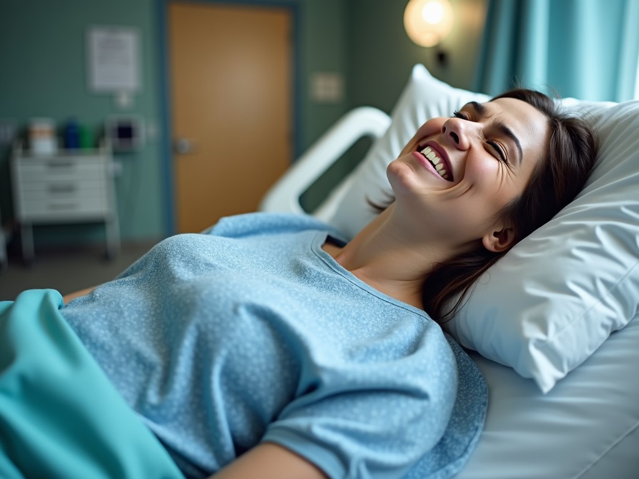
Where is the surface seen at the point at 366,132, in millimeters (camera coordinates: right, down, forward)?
(189, -430, 2270)

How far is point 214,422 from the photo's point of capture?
836 mm

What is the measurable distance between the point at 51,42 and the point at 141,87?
74 centimetres

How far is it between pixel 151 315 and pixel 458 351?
56 cm

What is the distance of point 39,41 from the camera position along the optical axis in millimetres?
4438

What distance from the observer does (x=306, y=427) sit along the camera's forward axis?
2.57 ft

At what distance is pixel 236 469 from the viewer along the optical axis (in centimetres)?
77

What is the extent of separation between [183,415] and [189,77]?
436 centimetres

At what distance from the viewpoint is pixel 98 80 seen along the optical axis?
15.0 feet

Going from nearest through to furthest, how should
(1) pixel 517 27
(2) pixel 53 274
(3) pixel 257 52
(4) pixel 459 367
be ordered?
(4) pixel 459 367 → (1) pixel 517 27 → (2) pixel 53 274 → (3) pixel 257 52

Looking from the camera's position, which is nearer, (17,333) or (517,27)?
(17,333)

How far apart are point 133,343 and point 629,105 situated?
3.54 feet

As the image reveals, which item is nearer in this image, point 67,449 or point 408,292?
point 67,449

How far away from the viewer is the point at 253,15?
4863 millimetres

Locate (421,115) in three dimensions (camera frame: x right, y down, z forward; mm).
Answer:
(300, -365, 1664)

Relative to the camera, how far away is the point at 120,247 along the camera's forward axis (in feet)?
15.7

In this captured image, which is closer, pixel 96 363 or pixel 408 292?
pixel 96 363

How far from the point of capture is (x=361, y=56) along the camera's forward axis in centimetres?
486

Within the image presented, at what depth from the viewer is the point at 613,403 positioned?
87 cm

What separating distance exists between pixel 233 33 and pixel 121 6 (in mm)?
904

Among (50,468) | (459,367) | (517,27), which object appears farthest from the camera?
(517,27)

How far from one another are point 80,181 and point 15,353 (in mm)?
3674

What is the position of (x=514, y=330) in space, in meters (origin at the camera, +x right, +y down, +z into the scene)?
(0.31, 0.15, 0.90)
